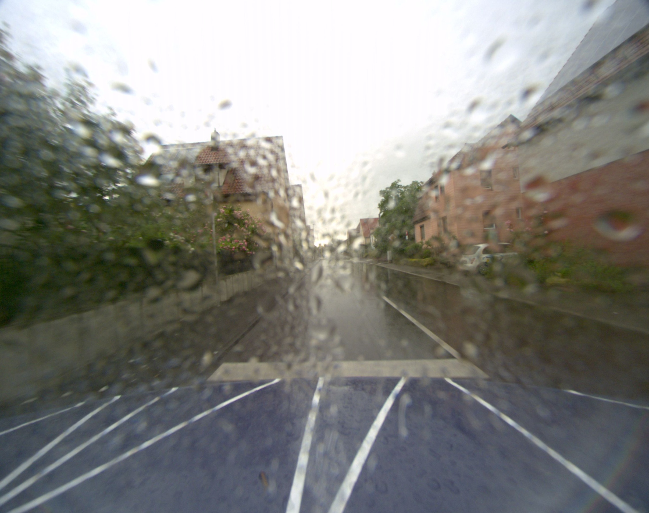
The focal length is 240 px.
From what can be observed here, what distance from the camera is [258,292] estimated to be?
33.5ft

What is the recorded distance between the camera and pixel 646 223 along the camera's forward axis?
688cm

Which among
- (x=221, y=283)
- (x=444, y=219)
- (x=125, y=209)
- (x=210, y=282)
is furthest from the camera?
(x=444, y=219)

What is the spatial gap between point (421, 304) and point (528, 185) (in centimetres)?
806

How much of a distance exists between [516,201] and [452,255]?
5413mm

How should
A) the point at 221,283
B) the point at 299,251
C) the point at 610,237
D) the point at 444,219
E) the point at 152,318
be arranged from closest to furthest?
the point at 152,318
the point at 221,283
the point at 610,237
the point at 444,219
the point at 299,251

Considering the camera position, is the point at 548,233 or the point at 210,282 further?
the point at 548,233

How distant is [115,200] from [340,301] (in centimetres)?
652

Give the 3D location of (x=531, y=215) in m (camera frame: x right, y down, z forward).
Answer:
(8.84, -1.73, 10.54)

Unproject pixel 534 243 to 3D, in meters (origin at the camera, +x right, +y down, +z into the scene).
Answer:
(9.05, -0.56, 10.66)

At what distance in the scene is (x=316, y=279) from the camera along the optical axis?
1585 cm

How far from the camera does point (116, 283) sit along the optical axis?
12.5ft

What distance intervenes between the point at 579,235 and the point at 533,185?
283cm

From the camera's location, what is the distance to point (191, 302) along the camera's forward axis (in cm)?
564

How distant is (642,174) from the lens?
6860 mm

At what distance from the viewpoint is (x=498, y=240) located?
16864 mm

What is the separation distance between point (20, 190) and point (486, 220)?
2053 cm

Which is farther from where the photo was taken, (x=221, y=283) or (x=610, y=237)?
(x=610, y=237)

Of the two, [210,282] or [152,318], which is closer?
[152,318]

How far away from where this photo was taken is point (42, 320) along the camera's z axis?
2.79 m

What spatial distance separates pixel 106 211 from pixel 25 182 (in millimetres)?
1102

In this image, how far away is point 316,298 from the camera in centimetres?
926

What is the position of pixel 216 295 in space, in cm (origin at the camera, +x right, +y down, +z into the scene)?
(-300, 107, 675)
